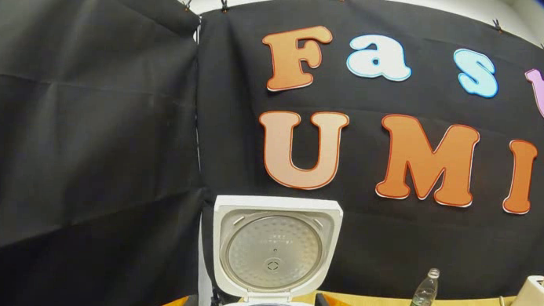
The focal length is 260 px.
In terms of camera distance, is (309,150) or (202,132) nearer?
(309,150)

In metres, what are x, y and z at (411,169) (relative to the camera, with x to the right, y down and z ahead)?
(0.464, 0.040, 0.744)

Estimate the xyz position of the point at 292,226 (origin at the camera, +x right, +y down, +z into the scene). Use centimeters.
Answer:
(3.9, 15.3, 44.7)

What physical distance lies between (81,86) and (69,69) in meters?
0.073

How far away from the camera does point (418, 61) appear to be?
0.771m

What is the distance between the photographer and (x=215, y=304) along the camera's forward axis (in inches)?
44.96

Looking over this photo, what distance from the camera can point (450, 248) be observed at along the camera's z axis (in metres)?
0.653

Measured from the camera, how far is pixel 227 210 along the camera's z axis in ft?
1.391

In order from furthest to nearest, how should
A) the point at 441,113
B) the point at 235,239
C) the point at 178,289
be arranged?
1. the point at 178,289
2. the point at 441,113
3. the point at 235,239

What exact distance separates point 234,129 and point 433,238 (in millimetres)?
928

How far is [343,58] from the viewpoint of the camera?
89.5cm

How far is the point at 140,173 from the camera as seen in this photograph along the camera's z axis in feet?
2.468

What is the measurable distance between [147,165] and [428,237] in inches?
39.72

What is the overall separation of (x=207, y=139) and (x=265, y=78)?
402 mm

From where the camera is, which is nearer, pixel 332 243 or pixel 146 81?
pixel 332 243

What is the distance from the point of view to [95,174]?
0.565 meters

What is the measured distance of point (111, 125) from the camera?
638 mm

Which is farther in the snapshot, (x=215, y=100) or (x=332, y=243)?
(x=215, y=100)

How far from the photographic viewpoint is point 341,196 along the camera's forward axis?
839 mm

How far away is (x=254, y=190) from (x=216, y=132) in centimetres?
33.8

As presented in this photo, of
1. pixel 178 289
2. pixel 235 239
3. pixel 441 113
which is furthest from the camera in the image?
pixel 178 289

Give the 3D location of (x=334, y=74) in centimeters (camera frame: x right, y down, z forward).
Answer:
(23.9, -35.0, 90.5)

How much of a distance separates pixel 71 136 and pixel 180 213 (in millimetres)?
613
